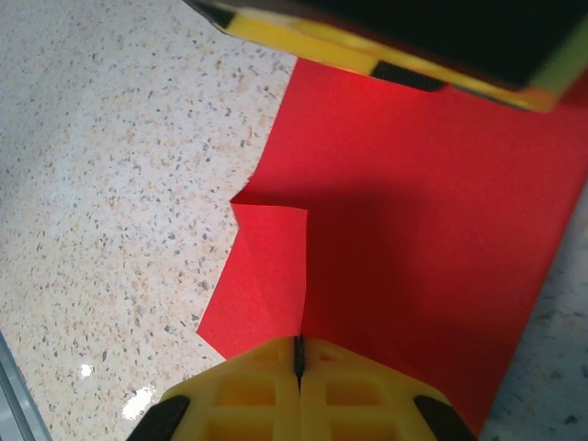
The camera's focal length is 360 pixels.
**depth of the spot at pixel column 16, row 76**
Looks like 286 mm.

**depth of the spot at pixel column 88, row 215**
Looks like 200 mm.

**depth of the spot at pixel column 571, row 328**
Looks like 81 mm.

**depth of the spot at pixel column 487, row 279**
Looks like 90 mm.

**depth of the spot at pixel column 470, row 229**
Looks like 94 mm.

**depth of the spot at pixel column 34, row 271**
Looks like 227 mm.

